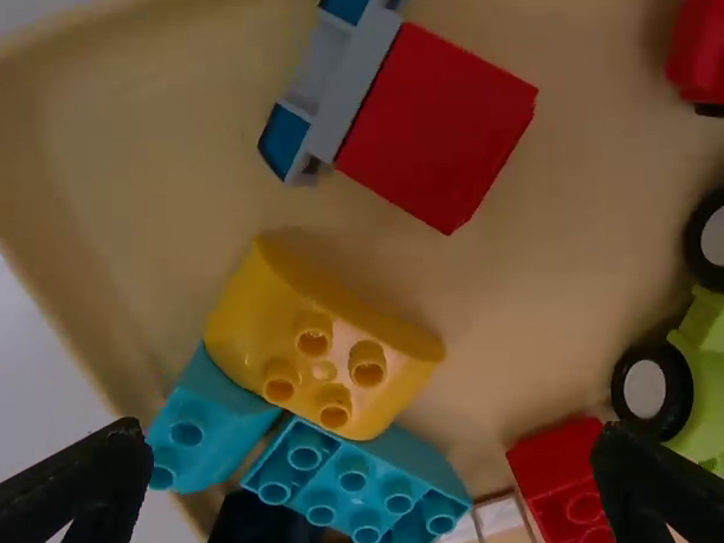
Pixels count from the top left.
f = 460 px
**Please report the distance between the lens and point (x=517, y=348). A rough figure will do.**
Point (x=517, y=348) sits about 147mm away.

**Please report the distance between the lens and the red block @ (x=438, y=127). A rough figure will do.**
The red block @ (x=438, y=127) sits about 94mm away.

**Please report the distance between the lens and point (x=382, y=52). A rough figure will do.**
Point (x=382, y=52) sits about 95mm away.

**Please report the distance between the lens and point (x=12, y=31). A rough figure will do.**
Point (x=12, y=31) sits about 111mm away.

**Please report the distance between the lens and the curved yellow block @ (x=316, y=353). A rough figure will do.**
The curved yellow block @ (x=316, y=353) sits about 119mm away.

**Please report the distance between the lens and point (x=234, y=375). A rough figure will do.**
Point (x=234, y=375) sits about 125mm away.

